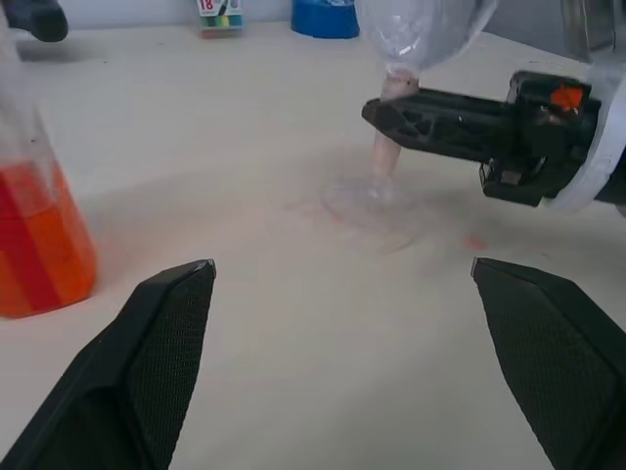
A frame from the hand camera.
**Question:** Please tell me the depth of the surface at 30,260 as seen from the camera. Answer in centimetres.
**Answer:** around 16.2 cm

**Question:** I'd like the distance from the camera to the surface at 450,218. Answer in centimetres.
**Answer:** around 26.3 cm

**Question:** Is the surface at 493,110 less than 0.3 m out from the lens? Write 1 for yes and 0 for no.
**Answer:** 1

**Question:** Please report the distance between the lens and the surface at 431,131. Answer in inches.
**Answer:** around 7.5 in

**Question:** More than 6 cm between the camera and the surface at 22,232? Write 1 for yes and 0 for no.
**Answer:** 1

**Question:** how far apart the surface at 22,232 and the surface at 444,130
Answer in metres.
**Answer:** around 0.191 m

